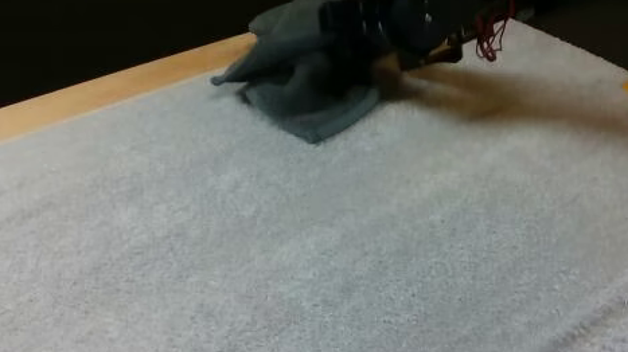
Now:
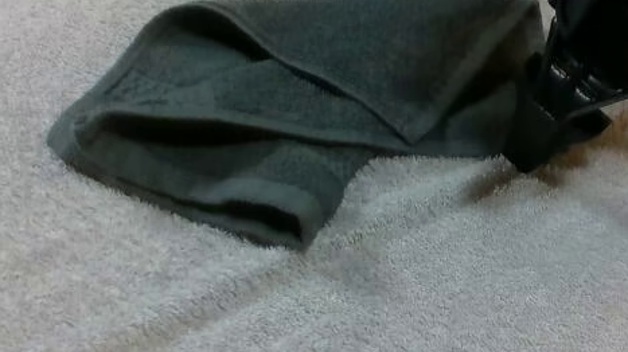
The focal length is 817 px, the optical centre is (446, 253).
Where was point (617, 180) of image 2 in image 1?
out of view
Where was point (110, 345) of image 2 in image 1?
out of view
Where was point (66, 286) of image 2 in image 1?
out of view
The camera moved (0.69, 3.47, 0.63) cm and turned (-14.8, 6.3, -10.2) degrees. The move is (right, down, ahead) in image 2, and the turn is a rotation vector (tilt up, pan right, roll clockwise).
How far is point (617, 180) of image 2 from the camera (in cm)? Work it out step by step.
Same point in image 1: out of view, so can't triangulate
Depth ≈ 49.7 cm
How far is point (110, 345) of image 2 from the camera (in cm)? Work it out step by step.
Same point in image 1: out of view, so can't triangulate
Depth ≈ 35.9 cm
